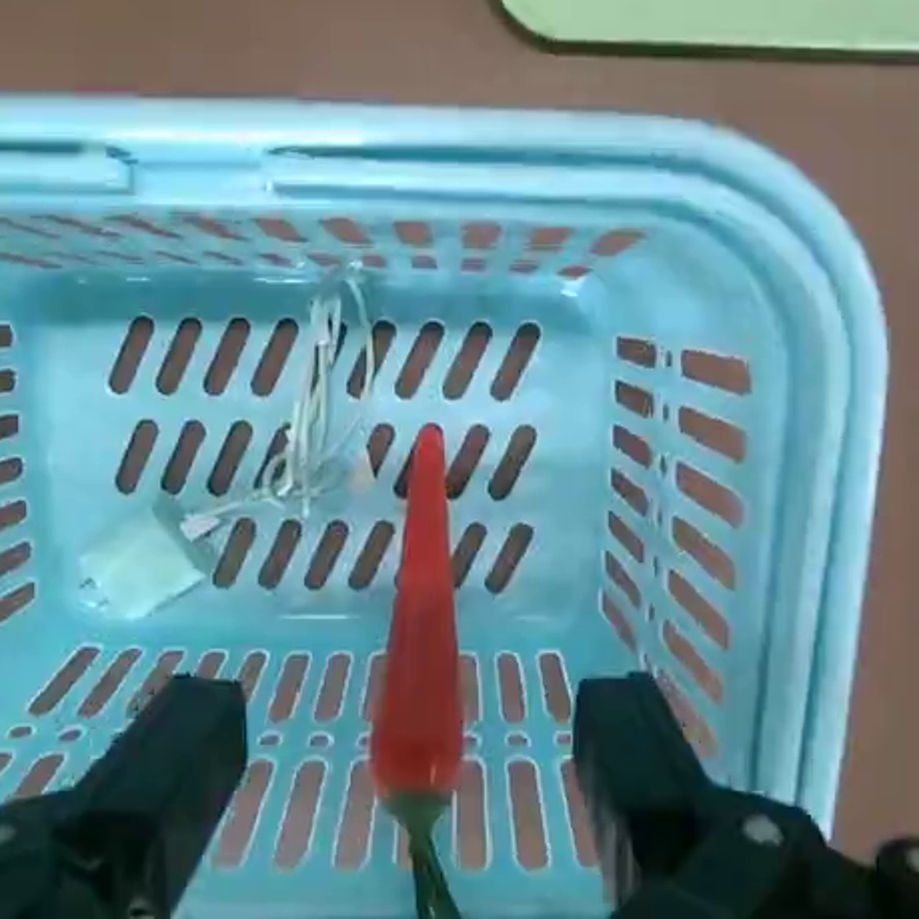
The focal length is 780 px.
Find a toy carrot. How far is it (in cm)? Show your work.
Position in the image: (415, 737)
Edges: (385, 671), (459, 671)
Apparent span = 459 - 385 = 74 px
Actual span: about 2.6 cm
Depth = focal length * actual span / apparent span = 780 * 2.6 / 74 = 27.4 cm
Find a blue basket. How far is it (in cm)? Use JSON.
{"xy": [629, 309], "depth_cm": 31.1}
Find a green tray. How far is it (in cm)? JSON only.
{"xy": [879, 7], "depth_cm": 32.6}
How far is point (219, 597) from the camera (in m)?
0.37
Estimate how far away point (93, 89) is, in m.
0.33
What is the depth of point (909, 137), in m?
0.34
